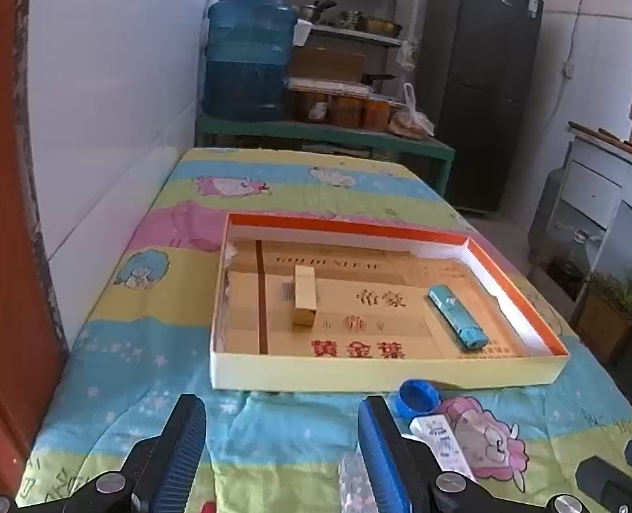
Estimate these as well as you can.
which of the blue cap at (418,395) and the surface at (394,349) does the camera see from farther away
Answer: surface at (394,349)
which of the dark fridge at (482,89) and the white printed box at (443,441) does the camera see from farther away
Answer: dark fridge
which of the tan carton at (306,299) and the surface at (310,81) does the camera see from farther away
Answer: surface at (310,81)
